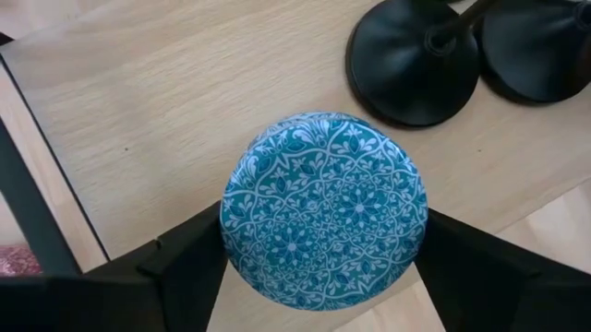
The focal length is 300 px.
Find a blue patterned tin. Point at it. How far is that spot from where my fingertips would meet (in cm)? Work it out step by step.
Where the fingertips would meet: pixel (323, 216), depth ≈ 10.9 cm
Blue patterned tin: pixel (322, 212), depth ≈ 8.1 cm
Ahead = object depth − fingertip depth = 8.1 − 10.9 = -2.8 cm
Right of the fingertips ≈ -0.3 cm
Down from the fingertips ≈ -0.6 cm
Distance = √(ahead² + right² + down²) = √((-2.8)² + (-0.3)² + (-0.6)²) = 2.9 cm
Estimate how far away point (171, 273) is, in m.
0.063
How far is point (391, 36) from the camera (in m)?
0.141
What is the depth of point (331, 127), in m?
0.077
